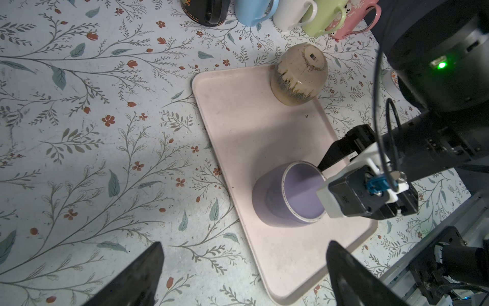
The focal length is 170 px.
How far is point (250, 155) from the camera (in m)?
0.308
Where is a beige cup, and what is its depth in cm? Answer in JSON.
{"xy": [298, 76], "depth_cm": 30.7}
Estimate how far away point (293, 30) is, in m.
0.477
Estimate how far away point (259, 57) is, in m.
0.401
